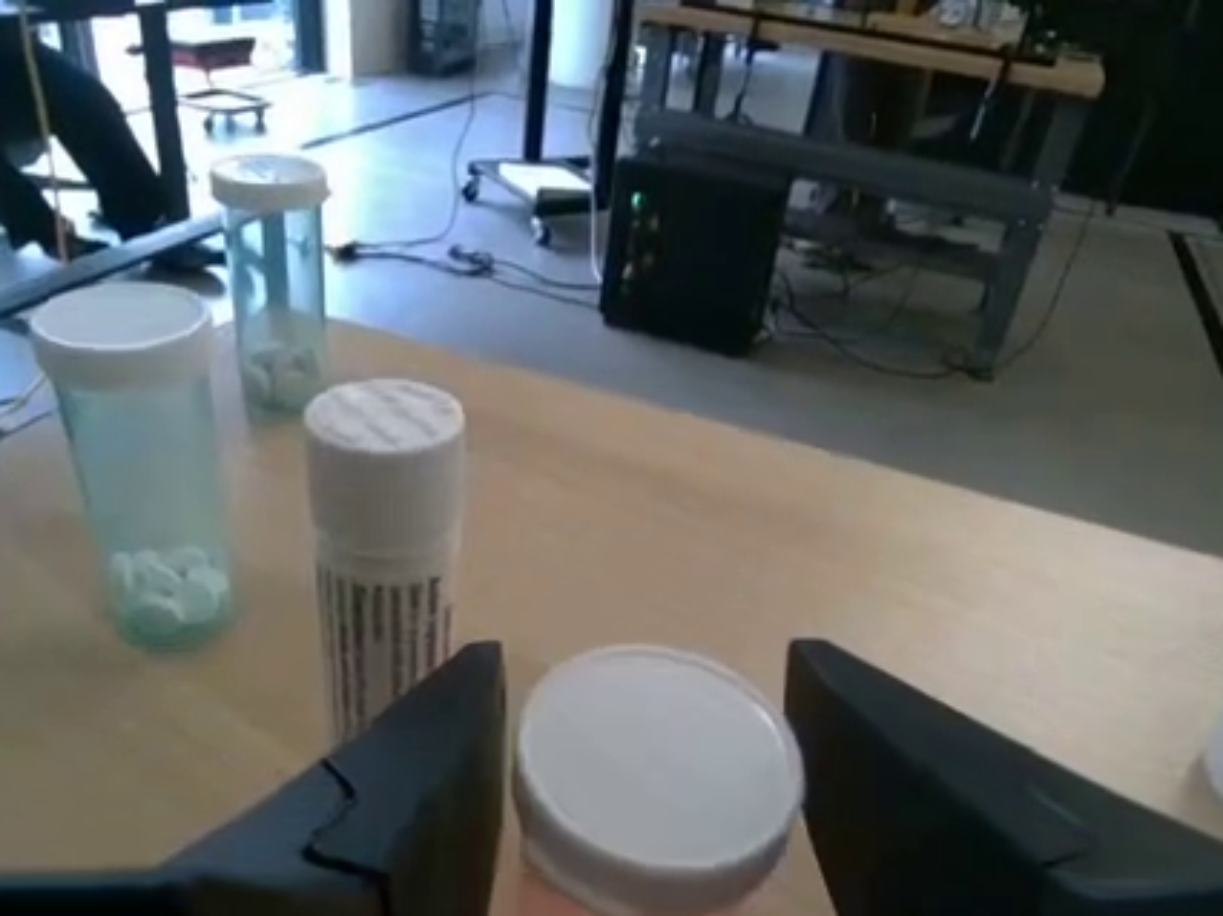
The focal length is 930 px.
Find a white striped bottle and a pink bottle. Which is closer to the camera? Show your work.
White striped bottle: pixel (386, 547), depth ≈ 10.8 cm
Pink bottle: pixel (641, 819), depth ≈ 7.8 cm
Depths: 7.8 < 10.8
Closer to the camera: pink bottle
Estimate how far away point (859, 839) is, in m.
0.085
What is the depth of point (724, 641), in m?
0.192
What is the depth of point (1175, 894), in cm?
4.8
